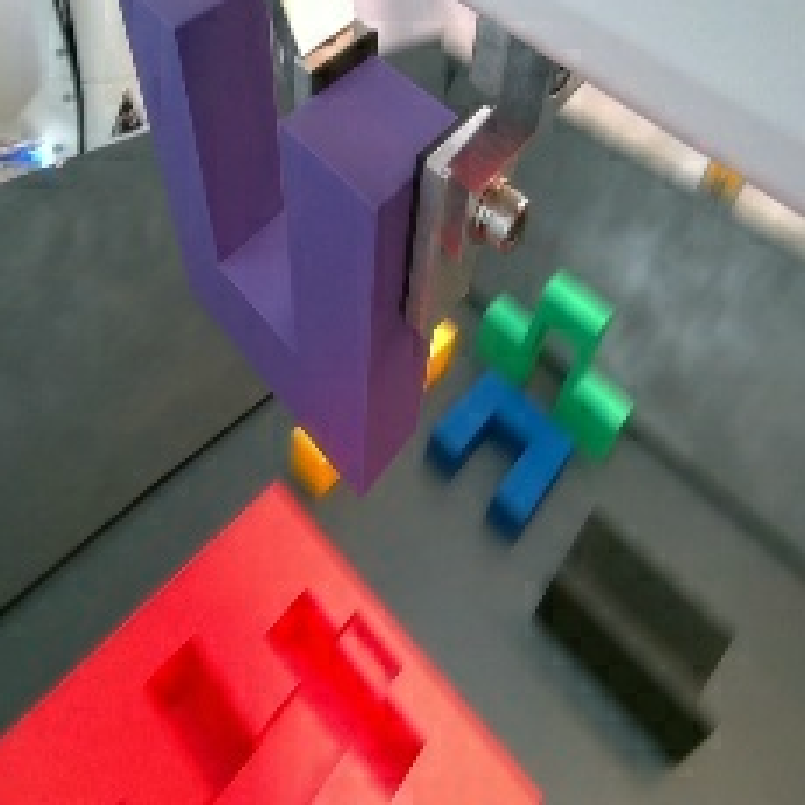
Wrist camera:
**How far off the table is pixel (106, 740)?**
0.05 m.

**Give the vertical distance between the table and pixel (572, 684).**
0.00 m.

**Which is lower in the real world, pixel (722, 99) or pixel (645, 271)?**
Pixel (645, 271).

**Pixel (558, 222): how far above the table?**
0.08 m.

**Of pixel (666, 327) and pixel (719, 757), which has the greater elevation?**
Pixel (666, 327).

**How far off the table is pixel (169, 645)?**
0.05 m.

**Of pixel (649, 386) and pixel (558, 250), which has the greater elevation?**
Pixel (558, 250).

